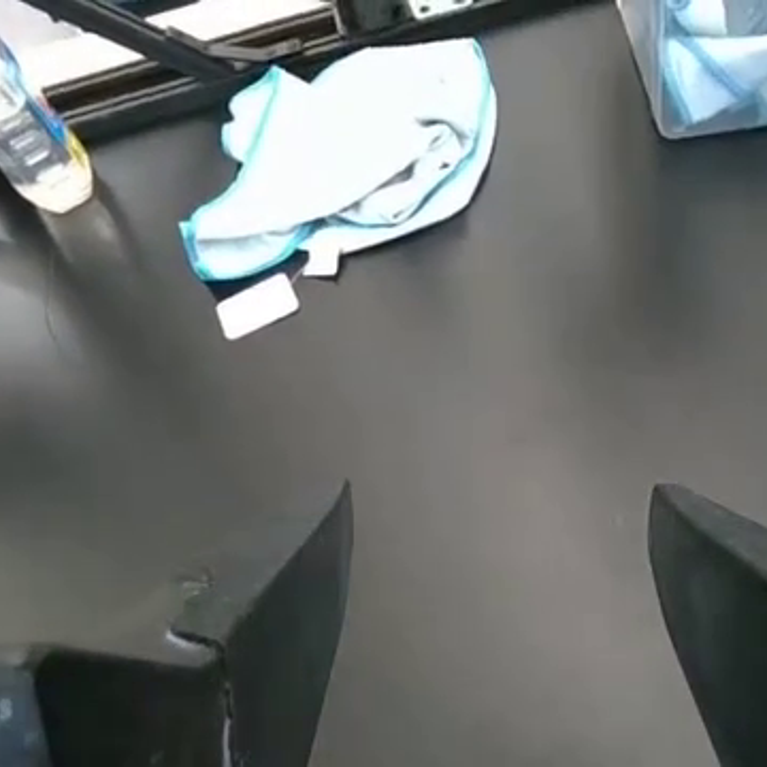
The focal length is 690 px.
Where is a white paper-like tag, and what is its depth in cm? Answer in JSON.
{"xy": [265, 301], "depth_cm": 45.4}
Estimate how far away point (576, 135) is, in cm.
50.1
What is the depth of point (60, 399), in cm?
43.7
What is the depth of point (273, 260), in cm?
46.4
